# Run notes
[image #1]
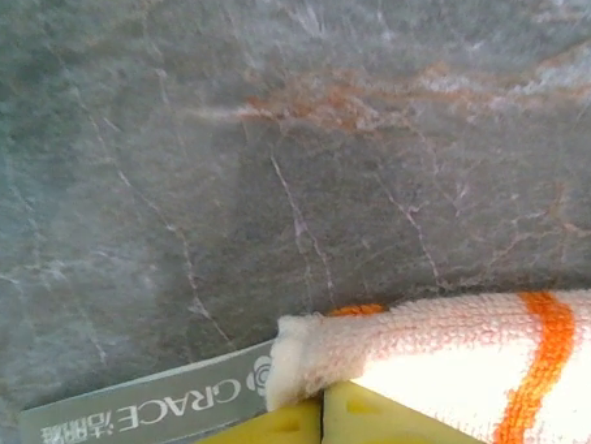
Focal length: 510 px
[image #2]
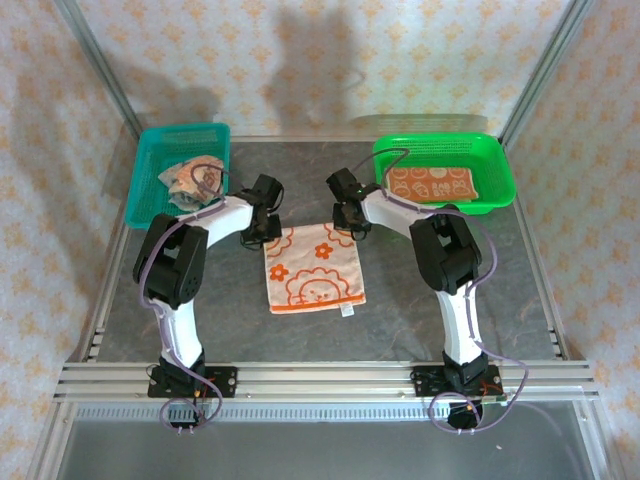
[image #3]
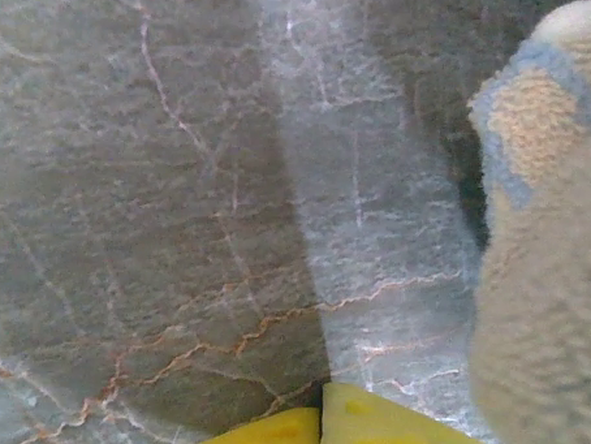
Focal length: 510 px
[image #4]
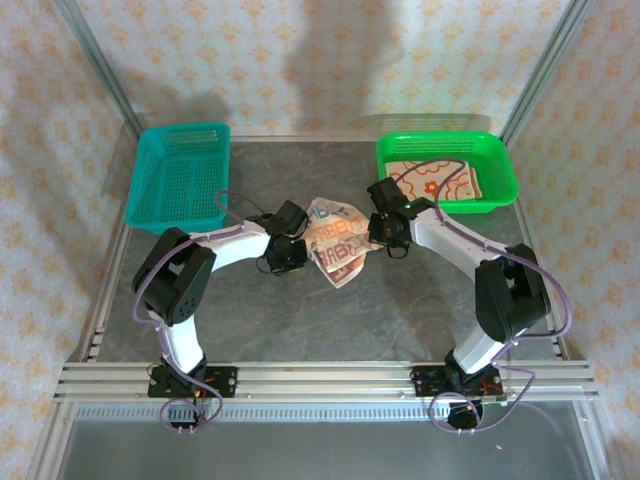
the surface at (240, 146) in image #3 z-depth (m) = 0.075
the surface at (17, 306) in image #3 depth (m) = 0.075
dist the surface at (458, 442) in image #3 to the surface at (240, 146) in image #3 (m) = 0.051
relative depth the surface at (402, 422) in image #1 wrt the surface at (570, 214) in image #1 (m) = -0.020
